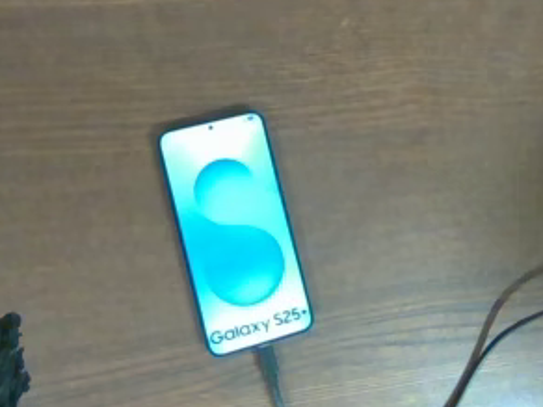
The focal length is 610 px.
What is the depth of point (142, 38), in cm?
42.6
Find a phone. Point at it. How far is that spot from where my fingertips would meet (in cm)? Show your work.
Where the fingertips would meet: at (304, 357), depth ≈ 9.5 cm
Phone: at (216, 153), depth ≈ 42.0 cm
Forward = object depth − fingertip depth = 42.0 − 9.5 = 32.5 cm
Right of the fingertips ≈ -6.4 cm
Down from the fingertips ≈ -2.8 cm
Total distance = √(forward² + right² + down²) = √(32.5² + (-6.4)² + (-2.8)²) = 33.2 cm
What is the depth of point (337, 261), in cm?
43.9
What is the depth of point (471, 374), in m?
0.450
